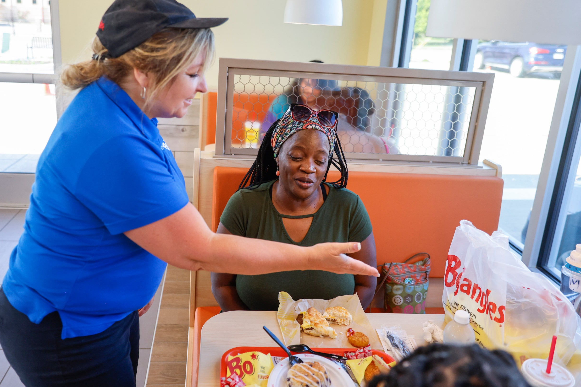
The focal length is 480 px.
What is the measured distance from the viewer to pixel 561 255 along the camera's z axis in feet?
7.40

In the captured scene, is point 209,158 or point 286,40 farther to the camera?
point 286,40

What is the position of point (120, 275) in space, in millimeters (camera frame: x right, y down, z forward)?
(-378, 183, 1082)

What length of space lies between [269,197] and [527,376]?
0.93m

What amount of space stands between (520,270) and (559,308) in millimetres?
114

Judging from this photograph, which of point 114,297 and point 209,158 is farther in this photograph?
point 209,158

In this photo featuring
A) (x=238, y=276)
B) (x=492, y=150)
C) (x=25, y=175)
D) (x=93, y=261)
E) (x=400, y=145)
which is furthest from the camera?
(x=25, y=175)

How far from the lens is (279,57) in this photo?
438 cm

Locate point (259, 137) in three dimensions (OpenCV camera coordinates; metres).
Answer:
(-0.13, -0.24, 2.04)

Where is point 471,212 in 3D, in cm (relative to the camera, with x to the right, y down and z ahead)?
(74, 8, 195)

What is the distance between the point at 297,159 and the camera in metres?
1.54

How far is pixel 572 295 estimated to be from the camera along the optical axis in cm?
123

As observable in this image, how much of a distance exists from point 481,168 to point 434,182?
239 millimetres

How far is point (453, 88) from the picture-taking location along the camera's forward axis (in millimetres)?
1984

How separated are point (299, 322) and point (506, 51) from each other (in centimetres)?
225

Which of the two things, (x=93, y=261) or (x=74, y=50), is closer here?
(x=93, y=261)

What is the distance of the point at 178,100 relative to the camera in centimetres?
108

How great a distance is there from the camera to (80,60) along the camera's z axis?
3.82 ft

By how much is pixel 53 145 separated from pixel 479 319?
101 cm

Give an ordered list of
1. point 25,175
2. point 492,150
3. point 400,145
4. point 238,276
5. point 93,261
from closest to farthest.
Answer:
1. point 93,261
2. point 238,276
3. point 400,145
4. point 492,150
5. point 25,175

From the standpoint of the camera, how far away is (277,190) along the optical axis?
163 centimetres

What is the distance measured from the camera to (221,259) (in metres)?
1.00

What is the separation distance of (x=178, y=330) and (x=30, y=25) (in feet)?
10.2
